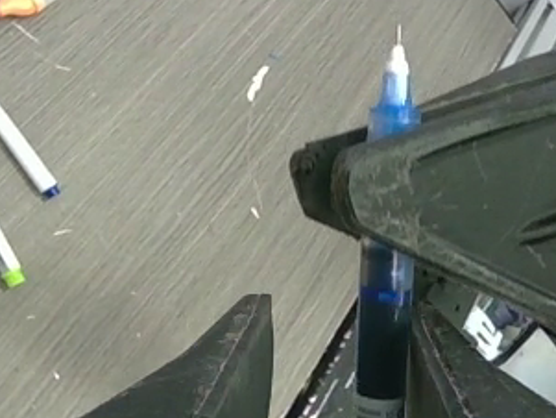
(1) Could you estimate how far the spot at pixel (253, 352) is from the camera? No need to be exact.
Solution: About 12 centimeters.
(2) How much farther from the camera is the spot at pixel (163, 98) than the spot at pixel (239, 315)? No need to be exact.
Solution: by 33 centimeters
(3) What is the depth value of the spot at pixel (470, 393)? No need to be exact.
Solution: The camera is 9 centimeters from the spot at pixel (470, 393).
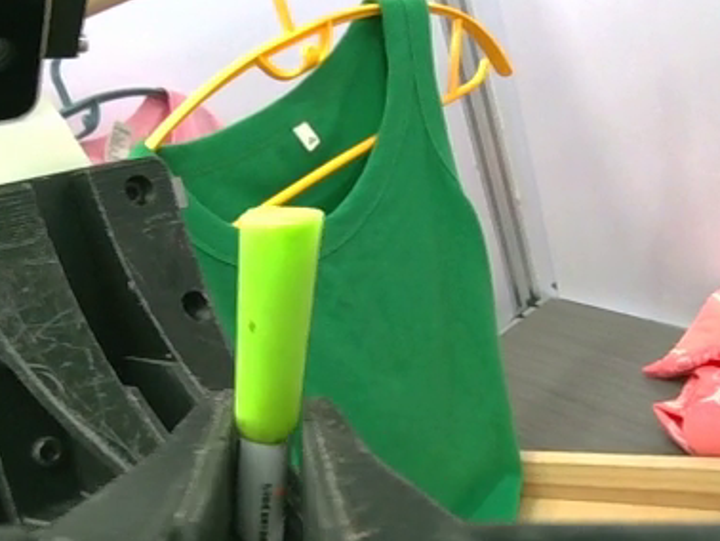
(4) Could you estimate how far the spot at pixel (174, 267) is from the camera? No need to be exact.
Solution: About 18 centimeters.
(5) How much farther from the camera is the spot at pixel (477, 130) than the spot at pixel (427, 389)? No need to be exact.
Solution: by 42 centimeters
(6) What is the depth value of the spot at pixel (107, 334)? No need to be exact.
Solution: The camera is 18 centimeters from the spot at pixel (107, 334).
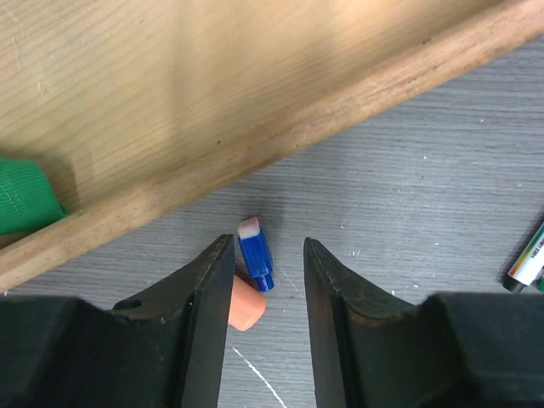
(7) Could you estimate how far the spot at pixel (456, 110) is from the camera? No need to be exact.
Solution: About 17 centimeters.
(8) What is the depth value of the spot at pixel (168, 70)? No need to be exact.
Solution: The camera is 16 centimeters from the spot at pixel (168, 70).
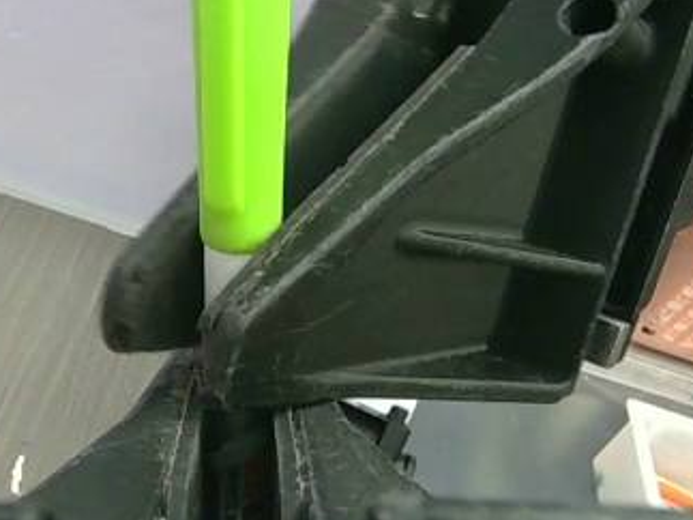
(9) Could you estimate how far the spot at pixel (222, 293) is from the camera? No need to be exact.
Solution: About 11 centimeters.
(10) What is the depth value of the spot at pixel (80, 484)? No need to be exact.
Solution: The camera is 8 centimeters from the spot at pixel (80, 484).
